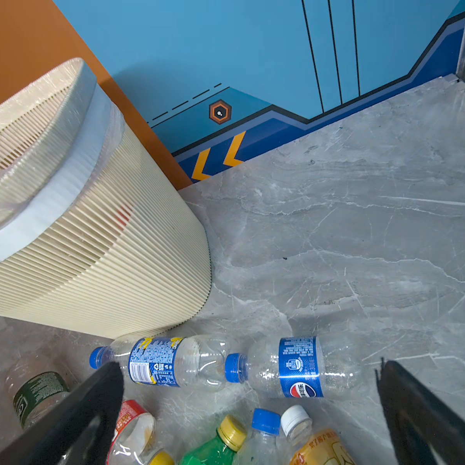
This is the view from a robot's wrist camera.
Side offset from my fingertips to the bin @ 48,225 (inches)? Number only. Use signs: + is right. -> -6.8
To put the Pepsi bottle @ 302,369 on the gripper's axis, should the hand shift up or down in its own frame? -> down
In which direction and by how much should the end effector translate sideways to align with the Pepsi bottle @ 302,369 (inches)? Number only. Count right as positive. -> +2.2
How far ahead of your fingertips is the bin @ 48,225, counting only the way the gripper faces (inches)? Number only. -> 5.6
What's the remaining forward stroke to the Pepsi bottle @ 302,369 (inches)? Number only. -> 4.6
